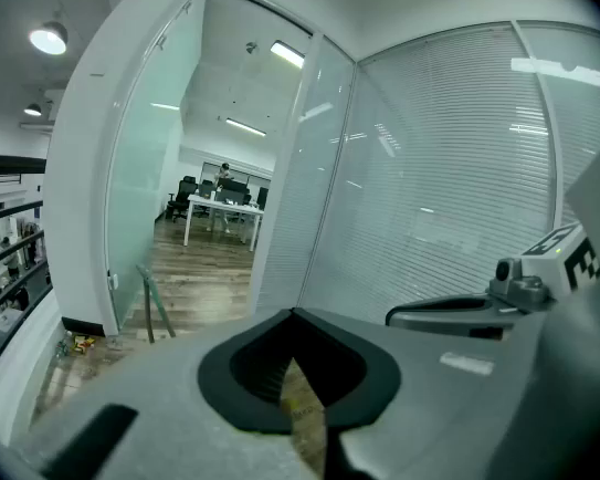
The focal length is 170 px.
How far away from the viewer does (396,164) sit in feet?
2.770

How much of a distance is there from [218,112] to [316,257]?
17.848 feet

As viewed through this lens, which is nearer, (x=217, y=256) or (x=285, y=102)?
(x=217, y=256)

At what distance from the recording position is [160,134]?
0.967 metres

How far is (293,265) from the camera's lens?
1.272m

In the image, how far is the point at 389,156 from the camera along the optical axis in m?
0.876

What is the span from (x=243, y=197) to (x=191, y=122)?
3353 millimetres

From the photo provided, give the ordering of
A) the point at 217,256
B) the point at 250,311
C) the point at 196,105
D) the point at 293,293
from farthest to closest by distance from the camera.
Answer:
the point at 196,105 → the point at 217,256 → the point at 293,293 → the point at 250,311

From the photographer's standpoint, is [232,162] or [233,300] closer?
[233,300]

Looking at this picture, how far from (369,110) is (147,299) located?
1.625 m

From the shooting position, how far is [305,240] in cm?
126.2

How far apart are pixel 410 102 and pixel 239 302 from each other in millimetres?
2094

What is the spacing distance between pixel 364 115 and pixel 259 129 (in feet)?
14.976

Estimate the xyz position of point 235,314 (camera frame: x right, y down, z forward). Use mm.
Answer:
(-553, 664, 1343)

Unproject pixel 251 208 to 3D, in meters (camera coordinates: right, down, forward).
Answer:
(-0.974, -0.632, 3.207)

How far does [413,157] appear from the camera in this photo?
75.9 cm

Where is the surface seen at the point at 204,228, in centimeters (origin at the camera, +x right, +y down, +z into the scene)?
(-238.3, -27.2, 379.6)

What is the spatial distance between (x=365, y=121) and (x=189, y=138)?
17.103ft

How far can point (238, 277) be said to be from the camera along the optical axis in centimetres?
201.0

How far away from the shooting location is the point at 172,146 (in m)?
3.176

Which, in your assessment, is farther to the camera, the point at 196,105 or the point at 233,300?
the point at 196,105

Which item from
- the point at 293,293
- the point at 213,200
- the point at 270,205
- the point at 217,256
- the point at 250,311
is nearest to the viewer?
the point at 270,205

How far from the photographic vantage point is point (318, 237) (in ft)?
4.283
